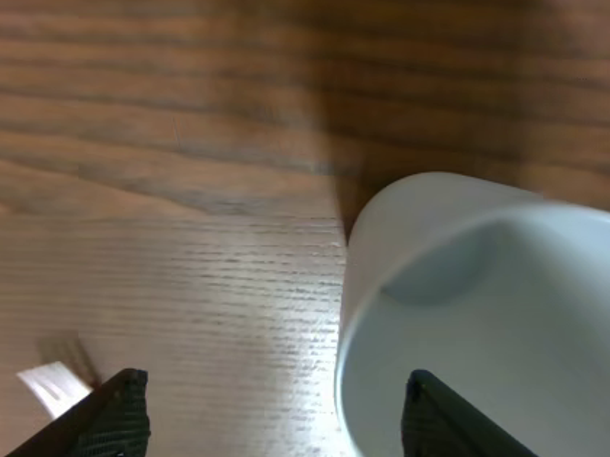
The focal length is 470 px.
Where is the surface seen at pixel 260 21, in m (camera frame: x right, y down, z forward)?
(-0.015, -0.068, 0.152)

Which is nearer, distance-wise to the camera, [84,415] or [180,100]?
[84,415]

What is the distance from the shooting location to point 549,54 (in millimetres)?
158

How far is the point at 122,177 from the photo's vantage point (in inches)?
6.62

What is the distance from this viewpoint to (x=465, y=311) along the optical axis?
0.175 m

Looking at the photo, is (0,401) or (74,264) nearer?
(74,264)

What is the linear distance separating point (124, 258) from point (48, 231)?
31 mm

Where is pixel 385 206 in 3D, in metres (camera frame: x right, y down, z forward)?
(0.025, -0.007, 0.149)

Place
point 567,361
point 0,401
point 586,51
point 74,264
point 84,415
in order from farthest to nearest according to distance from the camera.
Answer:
1. point 0,401
2. point 74,264
3. point 586,51
4. point 567,361
5. point 84,415

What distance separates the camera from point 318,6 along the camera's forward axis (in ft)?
0.498

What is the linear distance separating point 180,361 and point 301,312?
0.182ft

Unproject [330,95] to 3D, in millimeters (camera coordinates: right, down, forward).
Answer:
(8, -45, 160)

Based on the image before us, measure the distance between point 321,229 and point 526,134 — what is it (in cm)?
7.7

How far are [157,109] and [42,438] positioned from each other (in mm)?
120

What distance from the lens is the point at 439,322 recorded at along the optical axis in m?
0.175

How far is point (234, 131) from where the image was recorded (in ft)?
0.536

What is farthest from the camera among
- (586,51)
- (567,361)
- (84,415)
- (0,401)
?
(0,401)

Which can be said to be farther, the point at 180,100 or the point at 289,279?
the point at 289,279

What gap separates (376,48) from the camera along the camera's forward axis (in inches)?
6.15

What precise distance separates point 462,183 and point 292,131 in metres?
0.058

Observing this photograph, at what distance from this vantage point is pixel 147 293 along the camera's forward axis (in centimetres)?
18.3

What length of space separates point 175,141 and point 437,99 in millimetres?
91

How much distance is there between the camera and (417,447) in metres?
0.075
